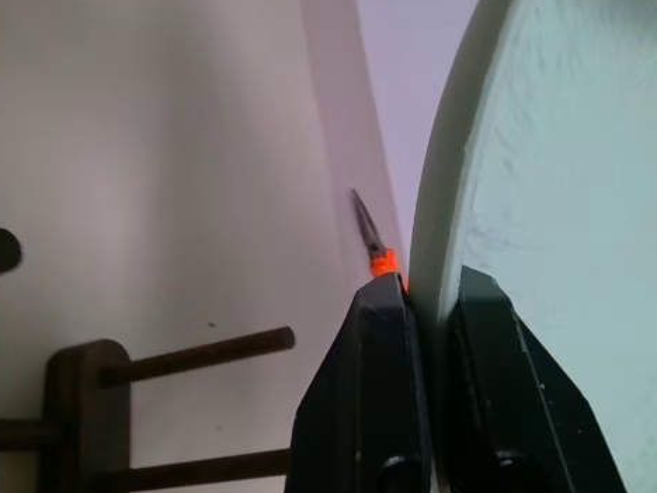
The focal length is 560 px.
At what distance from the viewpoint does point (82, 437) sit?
0.20 metres

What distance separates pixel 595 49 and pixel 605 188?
3.4 cm

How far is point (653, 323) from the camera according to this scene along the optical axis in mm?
164

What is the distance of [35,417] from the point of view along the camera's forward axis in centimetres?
20.1

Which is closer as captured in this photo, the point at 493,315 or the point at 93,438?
the point at 493,315

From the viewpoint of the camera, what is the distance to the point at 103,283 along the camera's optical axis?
239 mm

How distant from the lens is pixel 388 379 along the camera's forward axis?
0.07m

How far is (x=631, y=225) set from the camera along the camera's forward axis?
14.8 cm

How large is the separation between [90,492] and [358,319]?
0.533 ft

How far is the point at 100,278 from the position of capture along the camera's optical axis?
238 millimetres

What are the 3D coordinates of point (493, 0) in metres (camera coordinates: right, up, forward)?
(0.025, 0.037, 0.081)

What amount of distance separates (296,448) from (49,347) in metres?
0.18

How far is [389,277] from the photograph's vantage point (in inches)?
3.40

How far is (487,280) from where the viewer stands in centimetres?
8.1

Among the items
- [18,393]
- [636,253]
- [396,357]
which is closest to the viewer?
[396,357]

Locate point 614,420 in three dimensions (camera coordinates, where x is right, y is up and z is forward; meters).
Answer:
(0.084, -0.051, 0.158)

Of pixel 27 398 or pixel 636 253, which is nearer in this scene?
pixel 636 253

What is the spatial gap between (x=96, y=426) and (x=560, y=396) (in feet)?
0.60

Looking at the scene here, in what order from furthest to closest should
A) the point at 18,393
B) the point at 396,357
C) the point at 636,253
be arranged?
the point at 18,393 > the point at 636,253 > the point at 396,357

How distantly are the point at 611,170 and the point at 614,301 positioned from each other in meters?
0.04

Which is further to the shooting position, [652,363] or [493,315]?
[652,363]

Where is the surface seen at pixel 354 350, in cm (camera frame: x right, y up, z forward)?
(0.3, -1.3, 7.1)
